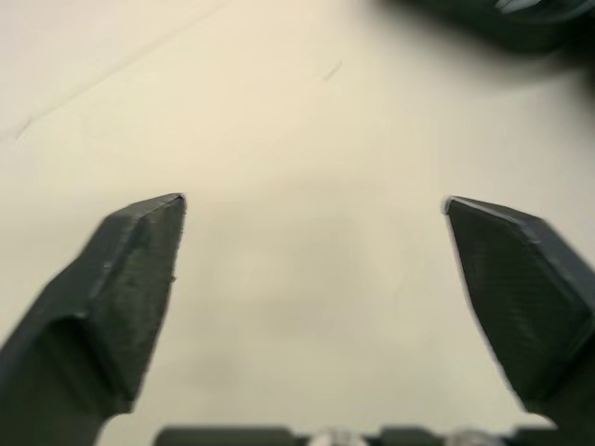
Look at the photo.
The range from the camera to the spot at pixel (521, 274) is 0.068 metres.
Taking depth into account, the spot at pixel (509, 233) and the spot at pixel (536, 398) are 0.030 metres apart.
Straight-line distance, the spot at pixel (492, 347) to the spot at pixel (509, 247): 0.023 metres.
